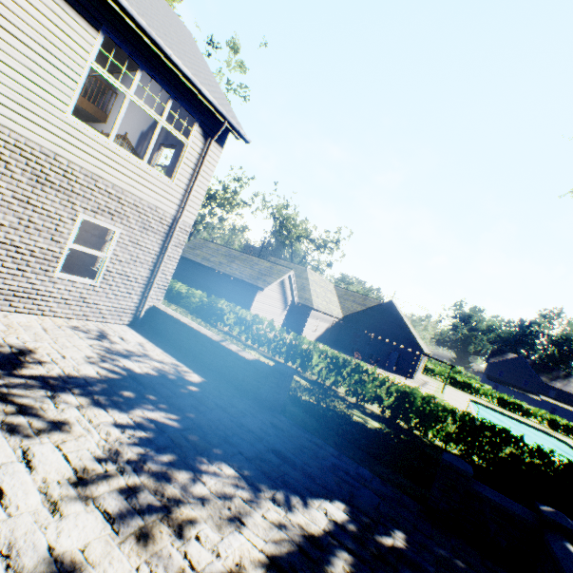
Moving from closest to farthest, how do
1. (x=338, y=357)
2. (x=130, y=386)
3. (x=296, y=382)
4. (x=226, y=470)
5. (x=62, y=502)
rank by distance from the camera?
(x=62, y=502) < (x=226, y=470) < (x=130, y=386) < (x=296, y=382) < (x=338, y=357)

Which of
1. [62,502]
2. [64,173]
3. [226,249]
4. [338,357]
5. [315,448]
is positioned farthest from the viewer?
[226,249]

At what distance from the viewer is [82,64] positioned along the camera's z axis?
20.4ft

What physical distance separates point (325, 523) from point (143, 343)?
604 centimetres

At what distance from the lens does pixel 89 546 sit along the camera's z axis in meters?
2.47

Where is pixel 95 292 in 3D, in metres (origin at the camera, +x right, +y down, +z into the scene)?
(-4.98, 0.15, 7.83)

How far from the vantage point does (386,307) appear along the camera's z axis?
3739 centimetres

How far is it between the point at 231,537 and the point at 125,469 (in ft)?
4.59

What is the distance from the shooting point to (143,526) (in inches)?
112

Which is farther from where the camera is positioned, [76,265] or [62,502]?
[76,265]

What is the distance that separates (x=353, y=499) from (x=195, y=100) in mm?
9975

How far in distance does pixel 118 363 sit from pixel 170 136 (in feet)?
28.1

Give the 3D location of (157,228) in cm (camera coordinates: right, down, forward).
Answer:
(-374, -167, 872)

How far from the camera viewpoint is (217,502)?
350cm

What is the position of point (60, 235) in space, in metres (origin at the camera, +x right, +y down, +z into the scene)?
(-5.13, -1.16, 6.81)

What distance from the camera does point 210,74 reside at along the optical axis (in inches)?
433

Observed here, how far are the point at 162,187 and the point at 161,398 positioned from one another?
582cm

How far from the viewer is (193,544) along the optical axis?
2.86 m

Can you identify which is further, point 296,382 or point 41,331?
point 296,382

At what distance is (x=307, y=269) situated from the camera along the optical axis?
3785 centimetres

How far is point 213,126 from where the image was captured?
923 cm

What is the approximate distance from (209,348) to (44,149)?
5619mm

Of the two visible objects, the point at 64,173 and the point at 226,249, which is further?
the point at 226,249
